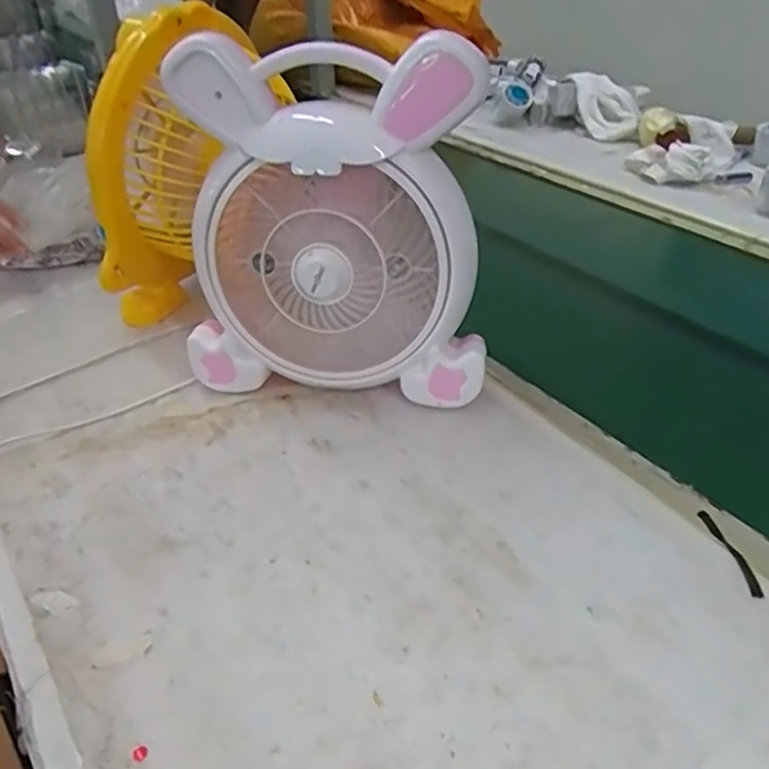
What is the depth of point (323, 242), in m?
0.46
